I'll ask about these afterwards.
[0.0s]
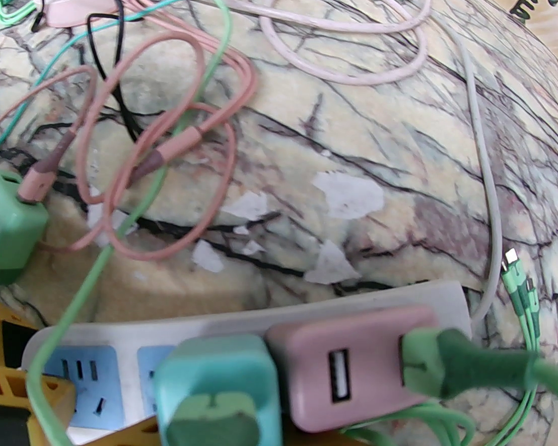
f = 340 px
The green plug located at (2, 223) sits 10.7 centimetres from the camera.
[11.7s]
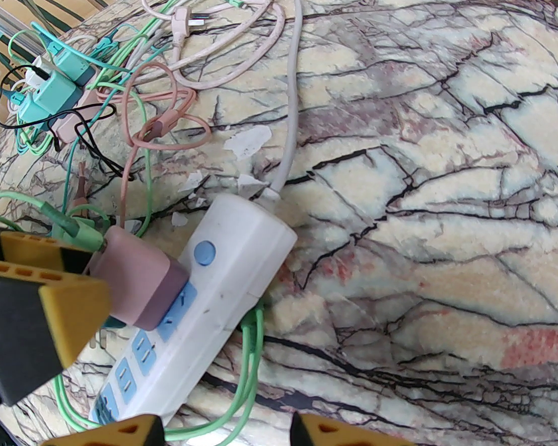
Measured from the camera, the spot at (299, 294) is 18.8 centimetres away.
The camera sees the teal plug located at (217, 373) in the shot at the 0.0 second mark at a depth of 6.1 centimetres.
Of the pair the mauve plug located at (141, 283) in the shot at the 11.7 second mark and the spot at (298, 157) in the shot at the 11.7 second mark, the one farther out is the spot at (298, 157) in the shot at the 11.7 second mark.
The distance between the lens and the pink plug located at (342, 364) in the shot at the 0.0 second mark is 6.8 centimetres.
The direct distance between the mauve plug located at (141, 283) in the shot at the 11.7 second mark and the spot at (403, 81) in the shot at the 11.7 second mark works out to 20.8 centimetres.
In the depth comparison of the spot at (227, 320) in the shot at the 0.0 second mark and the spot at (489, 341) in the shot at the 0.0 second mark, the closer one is the spot at (227, 320) in the shot at the 0.0 second mark.
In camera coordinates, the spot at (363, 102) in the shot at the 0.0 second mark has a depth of 18.1 centimetres.
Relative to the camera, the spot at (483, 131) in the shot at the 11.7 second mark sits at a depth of 17.7 centimetres.
